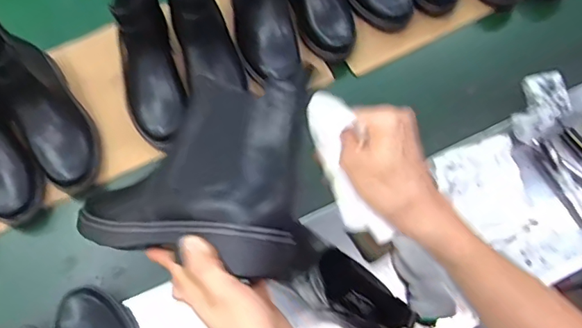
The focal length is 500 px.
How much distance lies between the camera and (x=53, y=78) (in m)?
0.750

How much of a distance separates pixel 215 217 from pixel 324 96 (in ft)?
0.410

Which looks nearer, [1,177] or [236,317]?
[236,317]

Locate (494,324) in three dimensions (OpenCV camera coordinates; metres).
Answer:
(0.159, 0.125, 0.384)

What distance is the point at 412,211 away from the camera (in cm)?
36.5

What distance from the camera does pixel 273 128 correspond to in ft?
1.247

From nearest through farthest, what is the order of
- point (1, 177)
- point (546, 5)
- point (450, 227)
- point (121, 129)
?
1. point (450, 227)
2. point (1, 177)
3. point (121, 129)
4. point (546, 5)

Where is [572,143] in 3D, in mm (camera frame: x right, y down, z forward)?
(423, -30, 753)

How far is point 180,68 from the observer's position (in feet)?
2.538

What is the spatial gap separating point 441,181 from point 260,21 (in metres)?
0.361

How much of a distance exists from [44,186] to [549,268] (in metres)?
0.731

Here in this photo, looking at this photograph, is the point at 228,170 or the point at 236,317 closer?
the point at 236,317

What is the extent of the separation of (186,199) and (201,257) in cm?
6.2

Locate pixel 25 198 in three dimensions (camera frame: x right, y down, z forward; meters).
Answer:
(-0.380, 0.049, 0.709)

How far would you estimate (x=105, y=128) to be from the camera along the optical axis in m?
0.781

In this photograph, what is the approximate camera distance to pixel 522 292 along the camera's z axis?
14.93 inches

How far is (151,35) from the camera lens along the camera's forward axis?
27.96 inches

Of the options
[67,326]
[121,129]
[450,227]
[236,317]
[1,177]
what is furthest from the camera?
[121,129]

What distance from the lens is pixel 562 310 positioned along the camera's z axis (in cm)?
38.0

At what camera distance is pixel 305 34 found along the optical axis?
2.655ft

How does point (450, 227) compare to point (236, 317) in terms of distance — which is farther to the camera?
point (450, 227)

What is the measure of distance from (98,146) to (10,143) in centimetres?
11.9

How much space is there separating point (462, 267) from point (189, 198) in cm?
21.7
